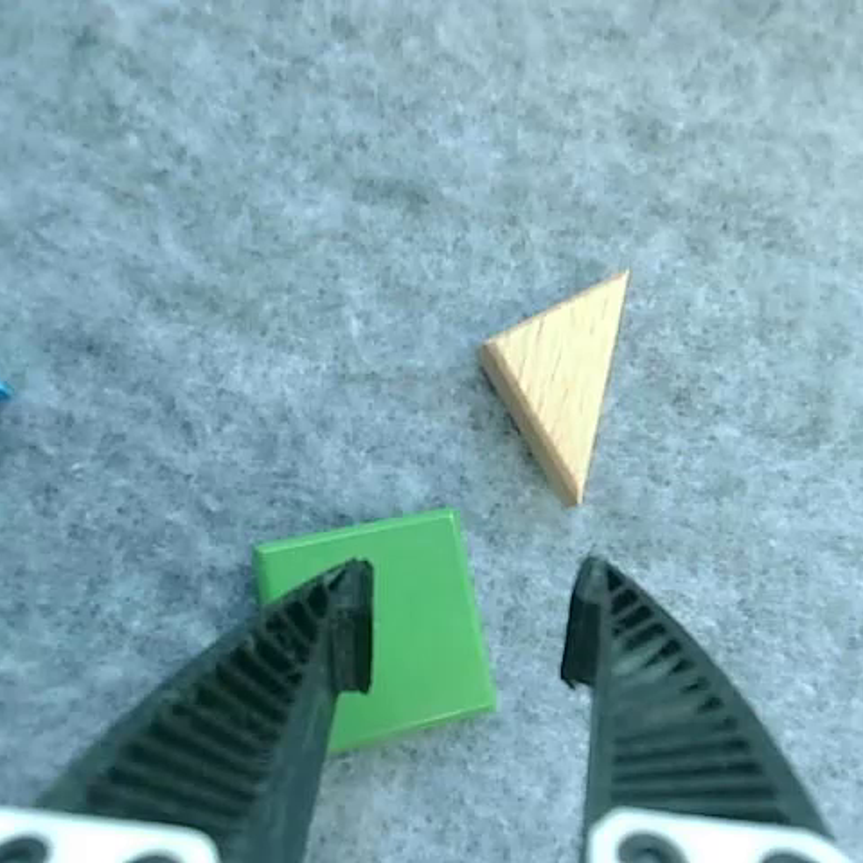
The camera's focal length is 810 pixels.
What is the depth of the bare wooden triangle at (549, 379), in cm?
15.1
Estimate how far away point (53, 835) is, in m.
0.071
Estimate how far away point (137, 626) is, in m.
0.135
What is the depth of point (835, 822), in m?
0.155
